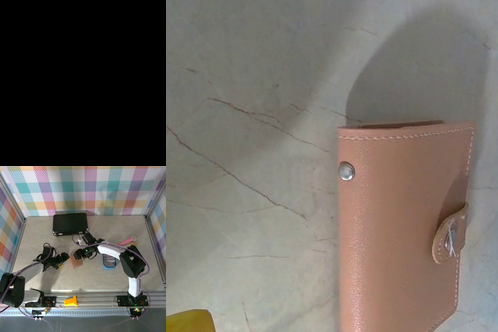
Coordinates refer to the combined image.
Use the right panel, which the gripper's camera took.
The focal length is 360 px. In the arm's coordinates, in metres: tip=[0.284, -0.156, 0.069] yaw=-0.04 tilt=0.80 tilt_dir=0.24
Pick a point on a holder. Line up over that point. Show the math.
Holder: at (402, 247)
Going straight down, the gripper lands at: (254, 265)
Error right in the picture ≈ 0.054 m
Error up in the picture ≈ -0.003 m
Picture right, in the arm's axes = (cos(yaw), sin(yaw)) = (cos(-0.04), sin(-0.04)) = (0.999, -0.040)
Picture up, in the arm's axes = (-sin(yaw), cos(yaw)) = (0.040, 0.999)
Move = error right × picture right + error up × picture up = 0.054 × (0.999, -0.040) + (-0.003) × (0.040, 0.999) = (0.054, -0.005) m
New position = tip + move = (0.284, -0.156) + (0.054, -0.005) = (0.338, -0.161) m
Distance to move = √(0.054² + (-0.005)²) = 0.054 m
Lined up before moving (within 0.02 m)? 0.054 ≥ 0.02, so no
